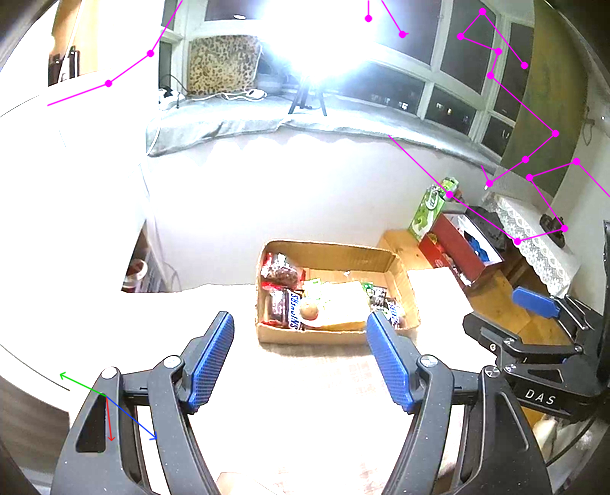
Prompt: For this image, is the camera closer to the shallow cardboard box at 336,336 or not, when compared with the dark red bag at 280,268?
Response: yep

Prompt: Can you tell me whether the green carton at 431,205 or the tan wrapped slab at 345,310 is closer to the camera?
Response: The closer one is the tan wrapped slab.

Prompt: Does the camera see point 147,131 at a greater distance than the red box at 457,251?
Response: nope

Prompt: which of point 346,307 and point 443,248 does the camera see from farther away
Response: Point 443,248, it's more distant.

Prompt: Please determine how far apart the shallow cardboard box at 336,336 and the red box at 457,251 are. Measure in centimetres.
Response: It comes to 73.6 cm.

